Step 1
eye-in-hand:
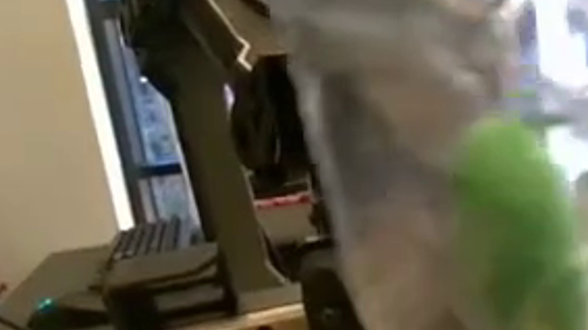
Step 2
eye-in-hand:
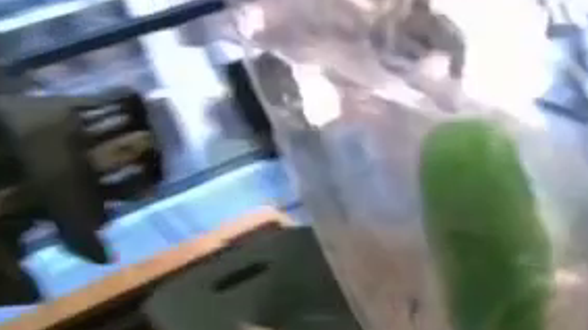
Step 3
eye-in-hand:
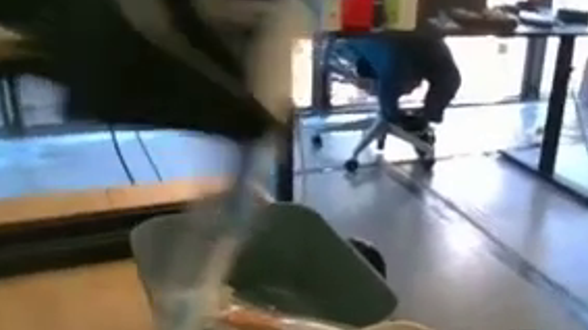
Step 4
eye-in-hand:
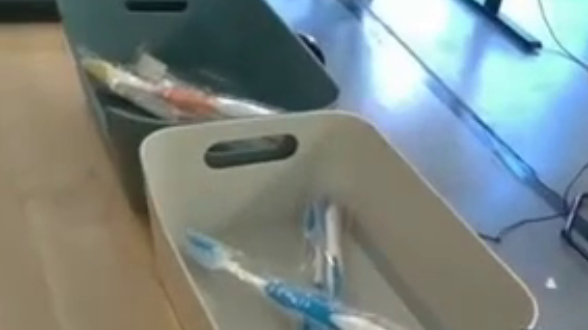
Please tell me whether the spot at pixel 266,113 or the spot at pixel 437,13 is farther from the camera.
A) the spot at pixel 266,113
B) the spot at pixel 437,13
B)
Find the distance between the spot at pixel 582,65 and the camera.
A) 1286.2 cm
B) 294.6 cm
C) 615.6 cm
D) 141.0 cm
B)
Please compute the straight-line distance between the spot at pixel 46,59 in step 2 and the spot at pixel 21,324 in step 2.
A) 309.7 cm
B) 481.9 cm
A)
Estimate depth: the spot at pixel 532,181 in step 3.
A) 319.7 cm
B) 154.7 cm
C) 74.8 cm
A)
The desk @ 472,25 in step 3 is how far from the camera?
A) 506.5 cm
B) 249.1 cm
B)
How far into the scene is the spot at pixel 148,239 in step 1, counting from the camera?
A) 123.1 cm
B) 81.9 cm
A)
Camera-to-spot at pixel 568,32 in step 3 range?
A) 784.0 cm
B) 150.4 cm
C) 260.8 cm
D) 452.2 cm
C)
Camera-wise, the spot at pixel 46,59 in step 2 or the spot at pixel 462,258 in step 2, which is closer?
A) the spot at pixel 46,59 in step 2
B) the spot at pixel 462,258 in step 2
B)
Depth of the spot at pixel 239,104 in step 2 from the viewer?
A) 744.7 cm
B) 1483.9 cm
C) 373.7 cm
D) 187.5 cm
C)
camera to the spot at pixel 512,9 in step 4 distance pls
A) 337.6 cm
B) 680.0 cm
A)
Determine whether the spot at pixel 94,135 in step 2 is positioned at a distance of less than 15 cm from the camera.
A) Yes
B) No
B)
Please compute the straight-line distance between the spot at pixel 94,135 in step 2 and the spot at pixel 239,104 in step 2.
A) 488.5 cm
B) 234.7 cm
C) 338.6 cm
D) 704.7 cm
C)
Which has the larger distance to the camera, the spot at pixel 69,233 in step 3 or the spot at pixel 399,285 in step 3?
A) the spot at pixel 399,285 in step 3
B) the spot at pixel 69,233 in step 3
A)
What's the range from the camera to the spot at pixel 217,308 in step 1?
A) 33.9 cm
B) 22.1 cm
B)
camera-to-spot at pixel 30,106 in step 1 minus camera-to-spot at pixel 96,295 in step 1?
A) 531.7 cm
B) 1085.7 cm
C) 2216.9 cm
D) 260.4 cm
D)
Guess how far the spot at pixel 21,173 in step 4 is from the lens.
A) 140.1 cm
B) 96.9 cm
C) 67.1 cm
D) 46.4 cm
D)
